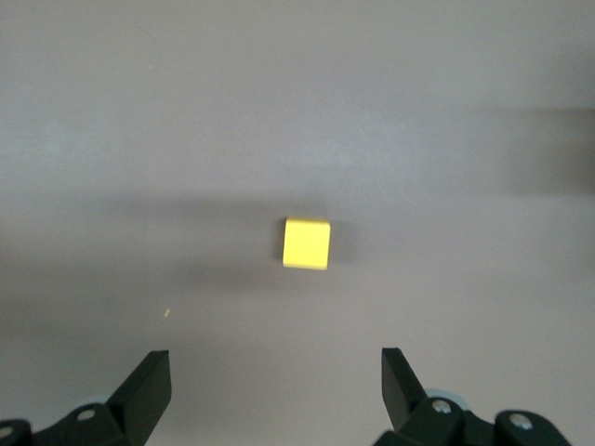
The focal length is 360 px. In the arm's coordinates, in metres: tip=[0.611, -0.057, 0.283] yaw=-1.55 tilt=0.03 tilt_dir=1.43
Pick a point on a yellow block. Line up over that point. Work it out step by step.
Yellow block: at (307, 245)
Going straight down, the gripper lands at: (294, 253)
Error right in the picture ≈ 0.014 m
Error up in the picture ≈ 0.009 m
Picture right, in the arm's axes = (cos(yaw), sin(yaw)) = (cos(-1.55), sin(-1.55)) = (0.021, -1.000)
Picture up, in the arm's axes = (-sin(yaw), cos(yaw)) = (1.000, 0.021)
Move = error right * picture right + error up * picture up = 0.014 * (0.021, -1.000) + 0.009 * (1.000, 0.021) = (0.009, -0.014) m
Goal = tip + move = (0.611, -0.057) + (0.009, -0.014) = (0.620, -0.071) m
Distance to move = sqrt(0.009^2 + (-0.014)^2) = 0.017 m
Already lined up (within 0.02 m)? 0.017 < 0.02, so yes
